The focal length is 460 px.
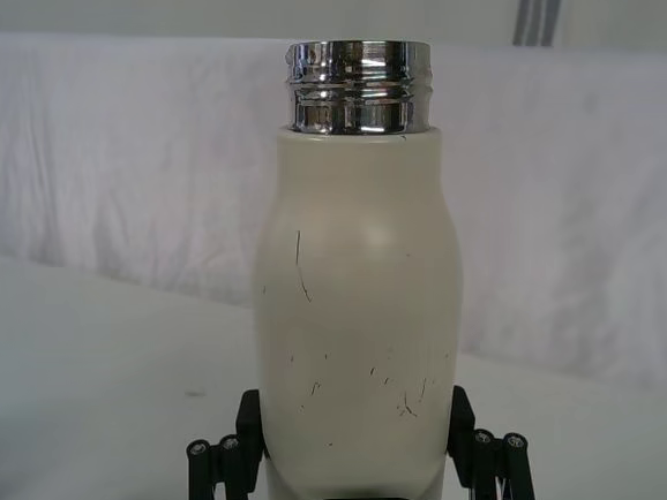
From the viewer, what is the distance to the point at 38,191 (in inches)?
27.21

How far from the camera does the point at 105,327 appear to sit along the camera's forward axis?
19.71 inches

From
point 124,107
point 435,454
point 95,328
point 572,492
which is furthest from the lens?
point 124,107

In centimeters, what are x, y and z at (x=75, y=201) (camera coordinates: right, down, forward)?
(-38.3, -7.3, 67.4)

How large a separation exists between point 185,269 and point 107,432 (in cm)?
32.0

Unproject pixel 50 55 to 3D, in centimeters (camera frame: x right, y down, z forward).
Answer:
(-38.2, -26.2, 61.4)

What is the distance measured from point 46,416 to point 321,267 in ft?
1.193

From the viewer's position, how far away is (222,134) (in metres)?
0.564

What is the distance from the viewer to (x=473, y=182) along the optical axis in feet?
1.591

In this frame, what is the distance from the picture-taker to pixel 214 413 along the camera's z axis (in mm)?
380

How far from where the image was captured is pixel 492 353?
53.5cm

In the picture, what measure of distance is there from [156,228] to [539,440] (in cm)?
53.6

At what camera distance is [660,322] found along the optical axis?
467 millimetres

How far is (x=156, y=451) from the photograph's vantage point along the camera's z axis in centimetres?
33.9

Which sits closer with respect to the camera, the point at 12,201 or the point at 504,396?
the point at 504,396

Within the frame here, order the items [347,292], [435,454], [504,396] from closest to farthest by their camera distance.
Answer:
[347,292], [435,454], [504,396]

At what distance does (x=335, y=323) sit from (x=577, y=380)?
416 millimetres

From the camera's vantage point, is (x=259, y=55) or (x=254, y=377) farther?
(x=259, y=55)

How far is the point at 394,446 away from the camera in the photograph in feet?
0.456

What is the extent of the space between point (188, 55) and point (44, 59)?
230mm

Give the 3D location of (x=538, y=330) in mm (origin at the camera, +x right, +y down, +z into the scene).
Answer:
(233, 91, 511)

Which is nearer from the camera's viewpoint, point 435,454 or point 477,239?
point 435,454

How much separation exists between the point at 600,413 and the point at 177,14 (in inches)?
33.51
